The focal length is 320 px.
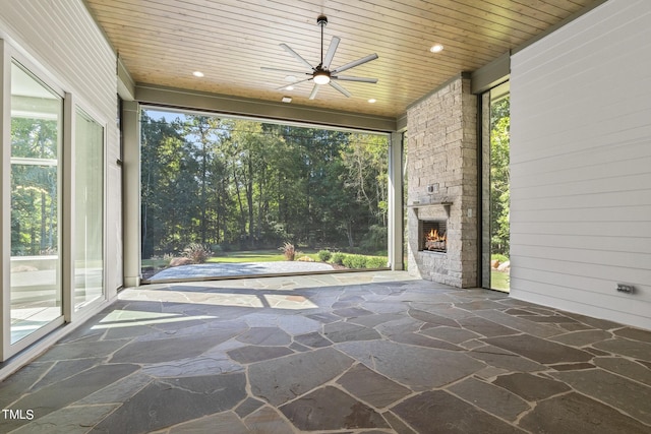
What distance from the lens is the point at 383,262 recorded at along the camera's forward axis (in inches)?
305

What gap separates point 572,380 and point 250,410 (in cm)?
215

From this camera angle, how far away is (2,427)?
5.67 feet

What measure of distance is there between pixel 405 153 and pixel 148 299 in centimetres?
597

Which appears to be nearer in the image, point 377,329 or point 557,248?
point 377,329

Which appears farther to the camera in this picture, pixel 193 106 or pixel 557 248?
pixel 193 106

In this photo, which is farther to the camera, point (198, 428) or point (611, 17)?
point (611, 17)

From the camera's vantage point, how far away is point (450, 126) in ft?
18.6

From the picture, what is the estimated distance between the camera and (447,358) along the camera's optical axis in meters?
2.62

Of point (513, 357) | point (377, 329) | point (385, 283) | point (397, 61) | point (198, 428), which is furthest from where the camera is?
point (385, 283)

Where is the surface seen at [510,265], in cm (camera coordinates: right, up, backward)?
(277, -73, -487)

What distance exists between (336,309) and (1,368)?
10.0 feet

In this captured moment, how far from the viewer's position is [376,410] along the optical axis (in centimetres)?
188

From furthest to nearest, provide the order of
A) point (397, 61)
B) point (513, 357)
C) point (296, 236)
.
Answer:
point (296, 236) > point (397, 61) > point (513, 357)

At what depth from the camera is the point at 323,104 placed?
268 inches

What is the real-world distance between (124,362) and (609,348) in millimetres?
4045

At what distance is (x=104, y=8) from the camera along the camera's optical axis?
3682 millimetres

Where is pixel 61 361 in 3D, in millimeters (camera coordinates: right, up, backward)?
(-2092, -1145, -2574)

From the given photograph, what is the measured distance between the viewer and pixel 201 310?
4094mm

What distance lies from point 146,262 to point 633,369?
6566mm

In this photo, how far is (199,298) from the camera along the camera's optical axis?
15.6ft

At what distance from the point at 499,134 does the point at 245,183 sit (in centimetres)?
491

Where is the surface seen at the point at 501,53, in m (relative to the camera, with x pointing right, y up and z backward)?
(2.65, 2.46, -4.88)
